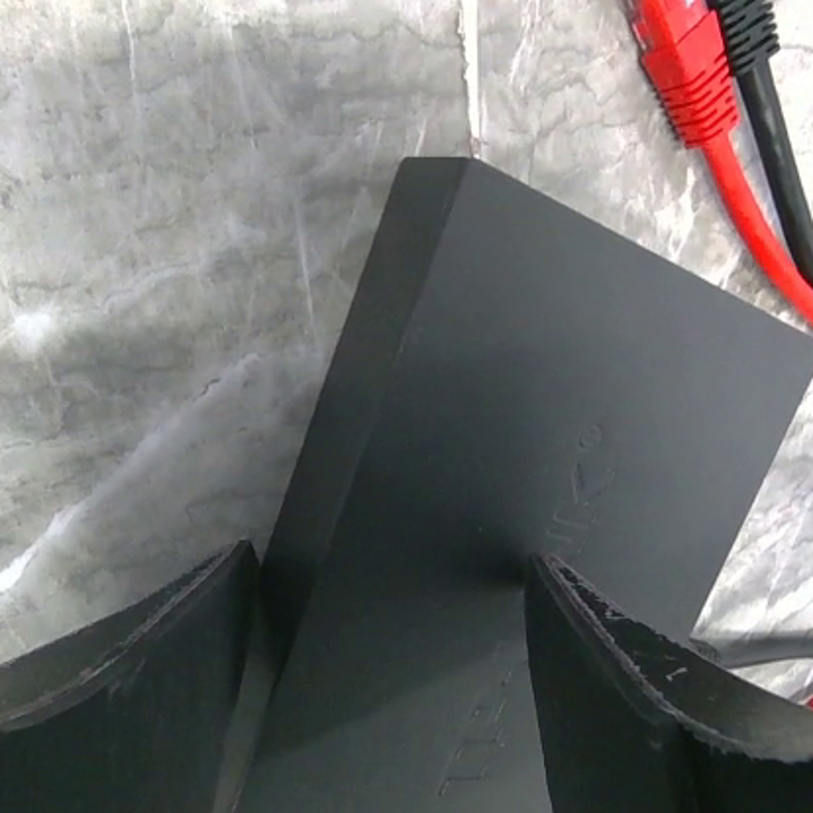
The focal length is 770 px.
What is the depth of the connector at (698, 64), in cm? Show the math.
True span ~ 1.5 cm
Edges: (650, 78), (726, 57)
Span in the image = sqrt((726 - 650)**2 + (78 - 57)**2) = 79 px
Depth = focal length * true span / span in the image = 770 * 1.5 / 79 = 14.6 cm
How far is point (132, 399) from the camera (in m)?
0.133
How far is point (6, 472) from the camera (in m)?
0.128
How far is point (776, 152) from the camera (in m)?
0.164
